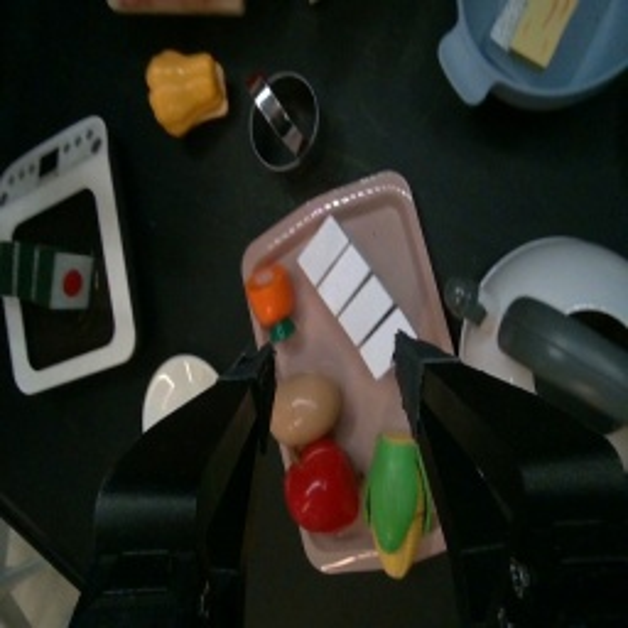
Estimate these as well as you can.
What's the length of the vector from the pink tray at (369, 234) to the carrot at (271, 300) in cm? A rough figure will do.
roughly 9 cm

What is the direct line distance between the corn at (401, 486) and the onion at (307, 410) in cm? A rough figure will do.
roughly 8 cm

Quick check: how far is the surface at (383, 199) from the red pepper at (325, 486) in cm? A rough figure will do.
roughly 18 cm

Along the viewing direction, how far away is the surface at (383, 199) in cm? A rough figure will do.
roughly 32 cm

Which has more distance from the camera: the corn at (401, 486) or the surface at (410, 82)?
the surface at (410, 82)

Which object has the greater depth, the red pepper at (325, 486) or the surface at (111, 371)?
the surface at (111, 371)

